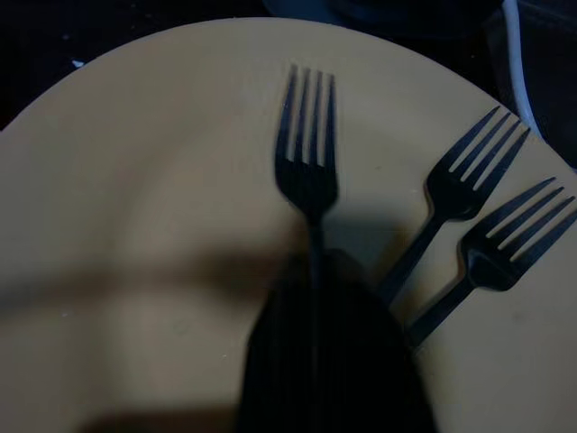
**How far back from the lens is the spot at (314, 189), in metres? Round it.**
~0.12 m

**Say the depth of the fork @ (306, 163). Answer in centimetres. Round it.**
~12 cm

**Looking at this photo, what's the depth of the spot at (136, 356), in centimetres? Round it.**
~10 cm

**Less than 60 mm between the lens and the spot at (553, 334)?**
no

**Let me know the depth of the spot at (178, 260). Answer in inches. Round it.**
~4 in

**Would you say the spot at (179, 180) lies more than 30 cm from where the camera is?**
no

